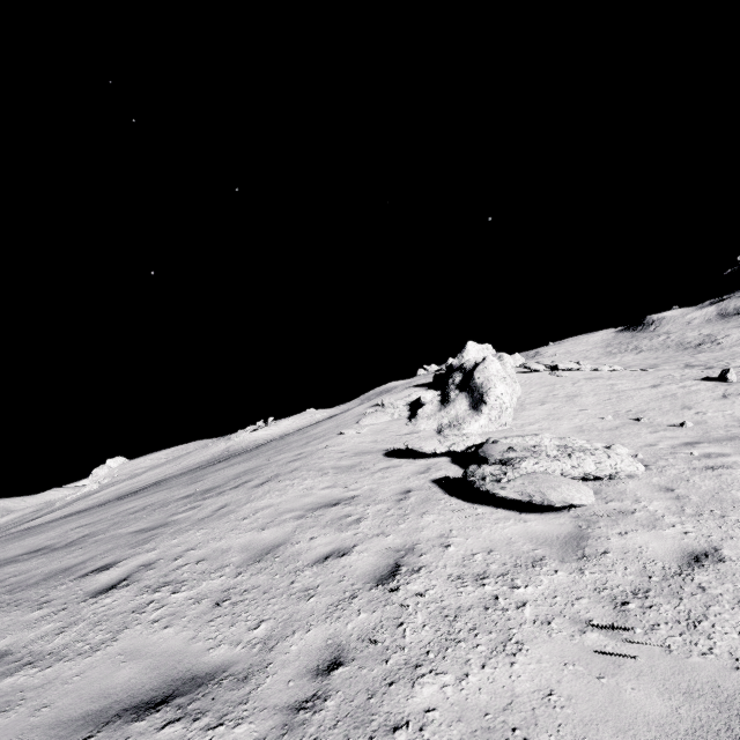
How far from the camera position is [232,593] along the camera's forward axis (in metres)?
4.50

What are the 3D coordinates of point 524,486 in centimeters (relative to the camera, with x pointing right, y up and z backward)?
(227, -171, -545)

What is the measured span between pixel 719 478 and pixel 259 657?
7492 mm

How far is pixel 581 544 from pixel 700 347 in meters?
58.3

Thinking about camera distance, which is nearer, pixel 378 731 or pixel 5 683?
pixel 378 731

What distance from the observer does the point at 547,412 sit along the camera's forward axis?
1391 centimetres

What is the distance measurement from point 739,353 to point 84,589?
1901 inches

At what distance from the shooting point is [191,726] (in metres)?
2.61

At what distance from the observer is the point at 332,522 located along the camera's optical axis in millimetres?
6137

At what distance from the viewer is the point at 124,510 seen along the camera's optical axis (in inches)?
436

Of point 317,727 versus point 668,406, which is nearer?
point 317,727

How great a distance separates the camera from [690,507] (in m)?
5.18

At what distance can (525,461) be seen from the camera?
675 cm

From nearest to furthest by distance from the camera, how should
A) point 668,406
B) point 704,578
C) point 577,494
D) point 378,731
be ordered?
point 378,731
point 704,578
point 577,494
point 668,406

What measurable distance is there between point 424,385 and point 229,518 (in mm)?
16541

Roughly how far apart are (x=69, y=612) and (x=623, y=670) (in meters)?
6.21

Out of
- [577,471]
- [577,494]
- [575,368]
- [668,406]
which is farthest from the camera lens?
[575,368]

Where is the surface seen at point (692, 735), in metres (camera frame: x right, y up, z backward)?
(1.79, -2.04, -2.06)

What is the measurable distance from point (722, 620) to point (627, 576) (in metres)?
0.81

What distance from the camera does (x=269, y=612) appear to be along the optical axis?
155 inches

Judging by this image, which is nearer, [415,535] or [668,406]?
[415,535]

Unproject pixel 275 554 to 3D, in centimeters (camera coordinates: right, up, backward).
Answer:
(-136, -267, -535)

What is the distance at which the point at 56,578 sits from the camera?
20.3ft
